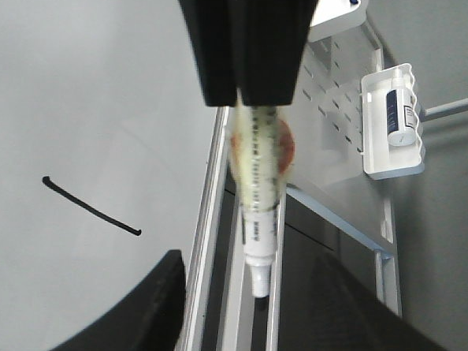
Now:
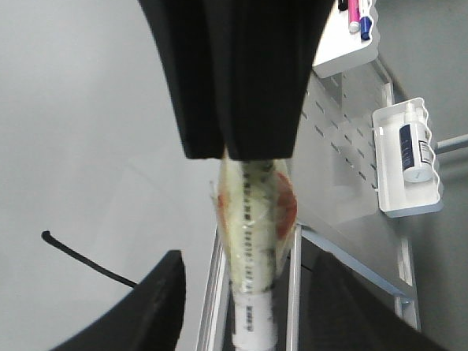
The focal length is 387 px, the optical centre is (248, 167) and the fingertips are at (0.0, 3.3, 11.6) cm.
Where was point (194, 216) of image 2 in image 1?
[184, 175]
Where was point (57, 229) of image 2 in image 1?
[56, 176]
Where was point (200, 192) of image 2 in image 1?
[190, 152]
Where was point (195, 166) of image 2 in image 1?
[186, 128]
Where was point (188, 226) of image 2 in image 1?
[179, 184]
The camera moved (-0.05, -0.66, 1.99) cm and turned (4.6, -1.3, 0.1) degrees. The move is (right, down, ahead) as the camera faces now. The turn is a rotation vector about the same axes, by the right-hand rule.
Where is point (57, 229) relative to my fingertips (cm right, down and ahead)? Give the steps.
Same point in image 1: (56, 176)
Lens distortion: small, but there's too little parallax to triangulate reliably
Estimated depth ~ 25.6 cm
Right of the camera ~ -12.5 cm
Down from the camera ~ 4.0 cm
Offset = (right, down, depth) - fingertips = (-12.5, 4.0, 25.6) - (0.0, 3.3, 11.6) = (-12.5, 0.7, 14.0) cm
Is that point where the fingertips would close? no
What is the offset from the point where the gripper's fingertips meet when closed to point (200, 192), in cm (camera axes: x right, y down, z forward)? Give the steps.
Same point in image 1: (190, 152)
Lens distortion: small, but there's too little parallax to triangulate reliably
Estimated depth ~ 32.8 cm
Right of the camera = (x - centre x) * depth / focal length = (200 - 248) * 32.8 / 387 = -4.1 cm
Down from the camera = (y - centre y) * depth / focal length = (192 - 167) * 32.8 / 387 = 2.1 cm
Offset = (right, down, depth) - fingertips = (-4.1, 2.1, 32.8) - (0.0, 3.3, 11.6) = (-4.1, -1.2, 21.2) cm
Is that point where the fingertips would close? no
